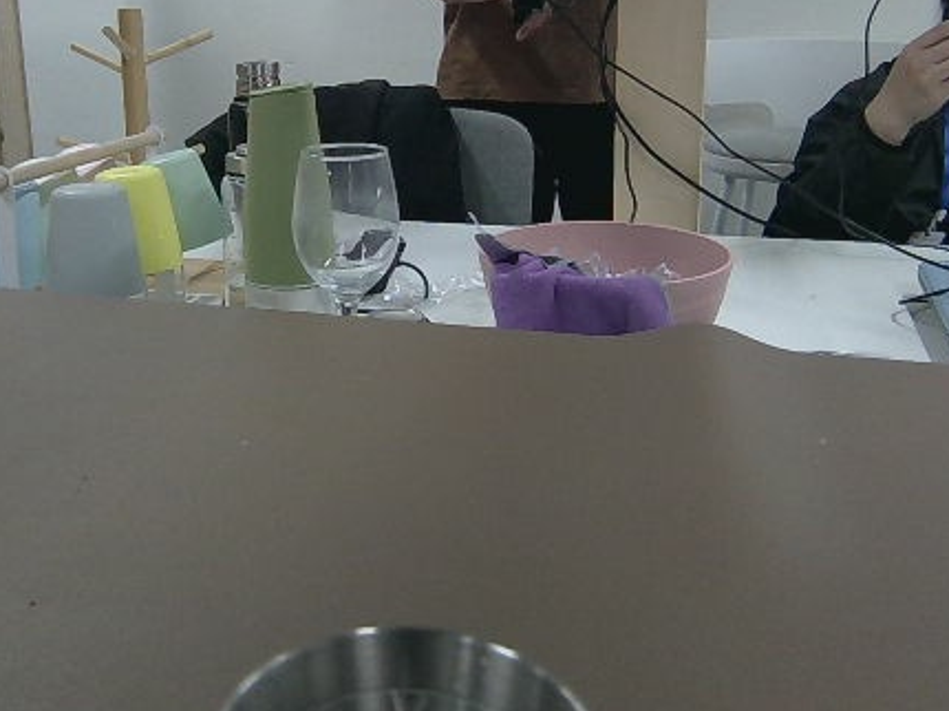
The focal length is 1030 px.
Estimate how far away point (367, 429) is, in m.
0.482
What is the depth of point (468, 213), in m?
1.459
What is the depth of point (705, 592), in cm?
35.0
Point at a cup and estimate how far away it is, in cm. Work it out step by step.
Position in the image: (91, 248)
Edges: (47, 239), (135, 239)
Apparent span = 135 − 47 = 88 px
True span ≈ 6.5 cm
Depth = focal length × true span ÷ apparent span = 1030 × 6.5 ÷ 88 = 76.1 cm
